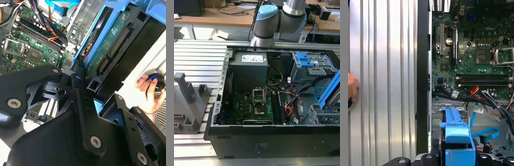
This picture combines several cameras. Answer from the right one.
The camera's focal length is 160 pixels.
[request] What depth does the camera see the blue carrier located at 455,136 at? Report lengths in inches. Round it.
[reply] 4in
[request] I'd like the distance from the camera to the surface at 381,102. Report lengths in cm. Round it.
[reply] 47cm
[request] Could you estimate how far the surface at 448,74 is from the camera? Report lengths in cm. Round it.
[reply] 44cm
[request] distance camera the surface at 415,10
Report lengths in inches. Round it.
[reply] 19in
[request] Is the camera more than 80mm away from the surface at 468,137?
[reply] yes
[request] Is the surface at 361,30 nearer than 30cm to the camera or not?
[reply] no
